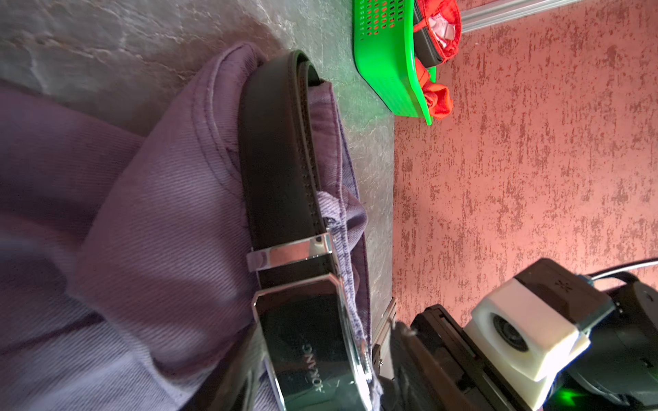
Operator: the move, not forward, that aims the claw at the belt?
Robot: left 0.4 centimetres, then down 1.0 centimetres
